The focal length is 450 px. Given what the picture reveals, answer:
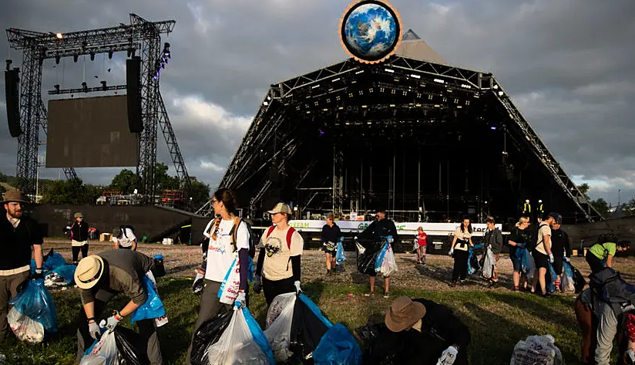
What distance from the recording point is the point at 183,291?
8456 mm

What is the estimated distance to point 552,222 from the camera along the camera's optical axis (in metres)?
7.92

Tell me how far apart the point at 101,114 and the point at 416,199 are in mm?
19194

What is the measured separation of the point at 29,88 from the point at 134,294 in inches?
1138

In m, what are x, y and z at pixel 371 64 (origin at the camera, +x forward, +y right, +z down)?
(18.72, 2.21, -4.86)

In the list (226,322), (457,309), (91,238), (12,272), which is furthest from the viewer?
(91,238)

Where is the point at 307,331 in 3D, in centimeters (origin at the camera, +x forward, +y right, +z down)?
(435, -10, 143)

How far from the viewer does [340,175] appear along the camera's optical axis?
2740 cm

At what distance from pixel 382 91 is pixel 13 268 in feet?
59.1

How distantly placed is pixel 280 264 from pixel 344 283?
16.6 feet

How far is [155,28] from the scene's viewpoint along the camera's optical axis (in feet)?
79.0

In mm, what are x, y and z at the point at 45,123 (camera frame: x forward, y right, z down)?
(27796, -16530, -3554)

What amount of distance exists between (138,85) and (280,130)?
7705 millimetres

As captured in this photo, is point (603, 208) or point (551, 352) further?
point (603, 208)

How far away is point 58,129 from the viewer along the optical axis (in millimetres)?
26108

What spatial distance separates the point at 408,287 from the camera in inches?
369

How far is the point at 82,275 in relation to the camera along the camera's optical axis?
3656 mm

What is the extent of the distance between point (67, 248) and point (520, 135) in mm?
19475

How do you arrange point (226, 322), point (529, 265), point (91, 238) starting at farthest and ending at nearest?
1. point (91, 238)
2. point (529, 265)
3. point (226, 322)

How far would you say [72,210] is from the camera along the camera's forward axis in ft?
77.3

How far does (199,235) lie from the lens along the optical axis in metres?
21.5

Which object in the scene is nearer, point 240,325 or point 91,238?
point 240,325

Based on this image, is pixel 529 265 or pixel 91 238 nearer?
pixel 529 265
